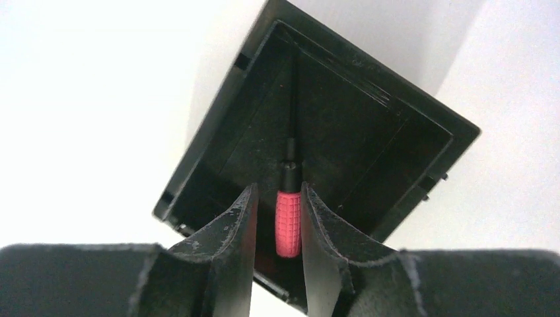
Find the distance between the bin at <370, 126> and the camera. [meters] Answer in a sentence. The depth at the bin at <370, 126> is 0.207 m.
Between the point at <509, 240> and the point at <263, 29>, which is nearer the lens? Answer in a sentence. Measured from the camera, the closer of the point at <263, 29> and the point at <509, 240> is the point at <263, 29>.
How far apart, point to point, are the bin at <370, 126> and the point at <129, 38> in meters? Answer in a sentence. The 3D distance between the bin at <370, 126> and the point at <129, 38> comes to 0.195 m.
Estimate the camera's range to the point at <88, 139>. [meters] Answer in a sentence. The point at <88, 139> is at a depth of 0.247 m.
How far off is the point at <263, 29> from the point at <150, 167> in meters? Answer in a sentence. Between the point at <150, 167> and the point at <263, 29>, the distance is 0.169 m.
What's the depth to the point at <185, 210> in meters? Answer in a sentence. From where the picture was taken, the point at <185, 210> is about 0.204 m away.
